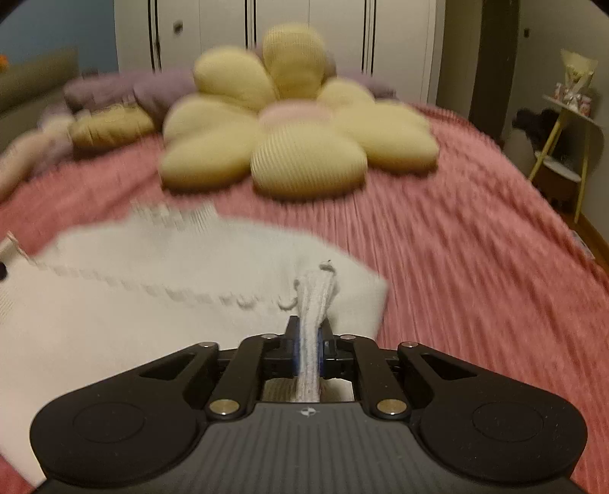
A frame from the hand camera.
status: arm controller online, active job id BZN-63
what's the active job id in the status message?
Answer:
the active job id is BZN-63.
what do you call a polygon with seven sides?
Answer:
a heptagon
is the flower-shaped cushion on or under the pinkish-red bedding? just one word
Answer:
on
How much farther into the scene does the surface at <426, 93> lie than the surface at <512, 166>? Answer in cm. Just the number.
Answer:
116.5
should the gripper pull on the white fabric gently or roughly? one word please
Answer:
gently
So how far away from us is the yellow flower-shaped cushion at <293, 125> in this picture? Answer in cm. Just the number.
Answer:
38.2
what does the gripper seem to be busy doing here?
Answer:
handling or folding white fabric
